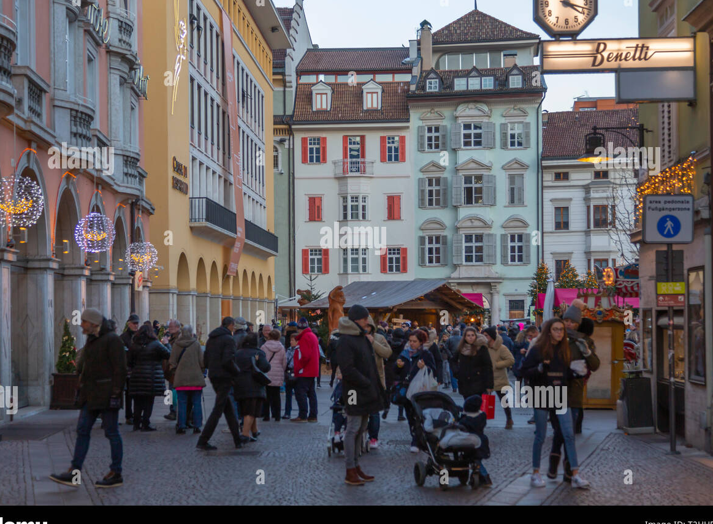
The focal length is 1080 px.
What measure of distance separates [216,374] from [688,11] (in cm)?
839

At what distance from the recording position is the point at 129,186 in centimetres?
2915

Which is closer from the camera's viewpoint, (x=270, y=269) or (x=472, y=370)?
(x=472, y=370)

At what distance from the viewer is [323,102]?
6767cm

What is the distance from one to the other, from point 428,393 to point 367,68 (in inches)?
2514

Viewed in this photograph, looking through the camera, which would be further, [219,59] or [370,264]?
[370,264]

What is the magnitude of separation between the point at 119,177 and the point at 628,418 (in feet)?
53.6

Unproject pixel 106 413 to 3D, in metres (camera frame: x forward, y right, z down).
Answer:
(11.19, -2.59, 1.58)

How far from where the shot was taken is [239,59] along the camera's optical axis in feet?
174

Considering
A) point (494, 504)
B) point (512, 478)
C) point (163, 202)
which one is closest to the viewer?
point (494, 504)

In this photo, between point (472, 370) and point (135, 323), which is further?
point (135, 323)

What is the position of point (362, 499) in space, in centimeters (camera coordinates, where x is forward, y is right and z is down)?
(1044, 5, 230)

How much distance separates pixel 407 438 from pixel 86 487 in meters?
6.62

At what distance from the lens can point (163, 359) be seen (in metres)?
17.5

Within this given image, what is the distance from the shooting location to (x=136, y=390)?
1742 centimetres

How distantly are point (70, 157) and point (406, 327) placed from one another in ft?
37.4

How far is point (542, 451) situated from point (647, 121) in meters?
7.95

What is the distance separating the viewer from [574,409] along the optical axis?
1168cm

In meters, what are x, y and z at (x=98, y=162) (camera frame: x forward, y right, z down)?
(25.57, -6.13, -2.36)

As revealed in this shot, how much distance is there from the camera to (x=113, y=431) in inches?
442

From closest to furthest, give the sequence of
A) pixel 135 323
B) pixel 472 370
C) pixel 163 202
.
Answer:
pixel 472 370 < pixel 135 323 < pixel 163 202

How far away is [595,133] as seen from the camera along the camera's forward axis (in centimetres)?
2758

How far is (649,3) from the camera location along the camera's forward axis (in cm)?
1893
